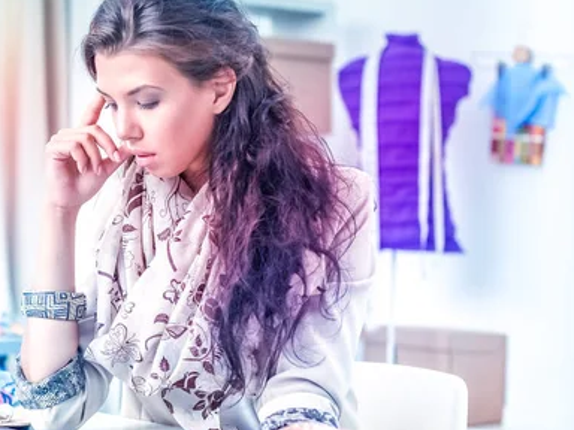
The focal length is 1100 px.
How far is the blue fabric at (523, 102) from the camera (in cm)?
317.6
